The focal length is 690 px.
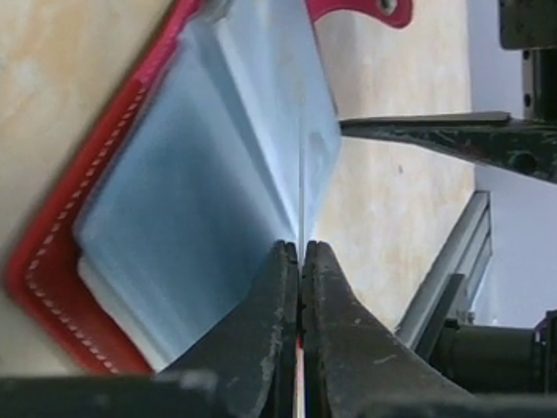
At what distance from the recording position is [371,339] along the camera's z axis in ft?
0.30

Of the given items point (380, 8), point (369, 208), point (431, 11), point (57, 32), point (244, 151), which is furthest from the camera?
point (431, 11)

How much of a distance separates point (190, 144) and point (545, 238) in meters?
0.65

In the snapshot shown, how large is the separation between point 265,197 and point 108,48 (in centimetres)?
7.2

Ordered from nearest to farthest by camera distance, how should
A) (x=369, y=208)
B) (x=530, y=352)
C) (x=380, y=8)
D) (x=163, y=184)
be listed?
(x=163, y=184)
(x=380, y=8)
(x=369, y=208)
(x=530, y=352)

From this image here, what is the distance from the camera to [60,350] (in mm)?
147

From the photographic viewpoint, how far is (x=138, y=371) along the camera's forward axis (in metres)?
0.16

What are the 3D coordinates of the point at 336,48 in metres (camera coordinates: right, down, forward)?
(0.026, -0.072, 0.300)

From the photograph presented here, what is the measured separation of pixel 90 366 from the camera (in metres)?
0.15

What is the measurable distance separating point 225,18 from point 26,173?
2.92 inches

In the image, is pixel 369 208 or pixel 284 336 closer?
pixel 284 336

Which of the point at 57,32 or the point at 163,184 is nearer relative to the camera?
the point at 57,32

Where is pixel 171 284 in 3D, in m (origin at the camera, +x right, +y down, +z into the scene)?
(-0.026, 0.018, 0.168)

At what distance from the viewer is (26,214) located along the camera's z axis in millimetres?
137

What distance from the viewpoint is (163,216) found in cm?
16.5

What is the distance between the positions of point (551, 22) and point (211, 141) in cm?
13.9

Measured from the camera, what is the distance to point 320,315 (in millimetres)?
99

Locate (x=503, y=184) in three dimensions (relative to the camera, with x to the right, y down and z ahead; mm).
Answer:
(247, -27, 741)

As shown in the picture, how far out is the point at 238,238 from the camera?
19.6cm

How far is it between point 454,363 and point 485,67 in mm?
350

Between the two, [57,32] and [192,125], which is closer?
[57,32]

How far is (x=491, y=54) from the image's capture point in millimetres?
679
